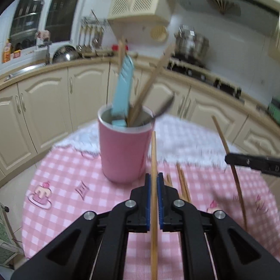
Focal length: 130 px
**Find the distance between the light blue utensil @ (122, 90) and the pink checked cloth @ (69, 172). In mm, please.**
around 169 millimeters

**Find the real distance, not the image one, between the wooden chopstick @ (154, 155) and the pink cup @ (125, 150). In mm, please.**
around 43 millimeters

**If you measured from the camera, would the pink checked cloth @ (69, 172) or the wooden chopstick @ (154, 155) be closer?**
the wooden chopstick

